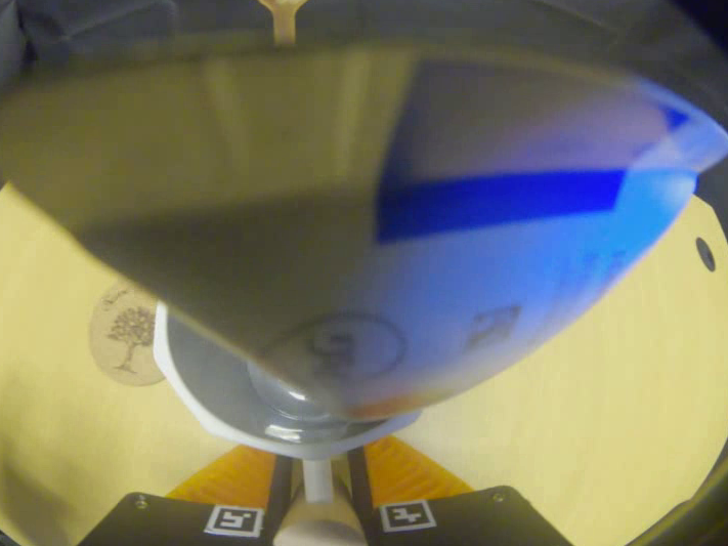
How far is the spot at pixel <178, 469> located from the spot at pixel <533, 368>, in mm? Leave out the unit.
237

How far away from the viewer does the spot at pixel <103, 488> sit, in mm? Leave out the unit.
120

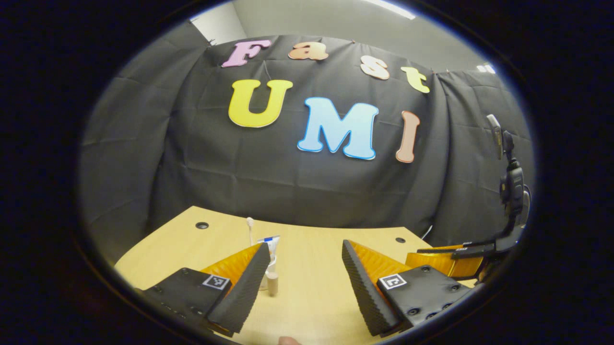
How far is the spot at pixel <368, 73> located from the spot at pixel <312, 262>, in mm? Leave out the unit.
1165

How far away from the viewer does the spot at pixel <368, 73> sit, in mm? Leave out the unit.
708

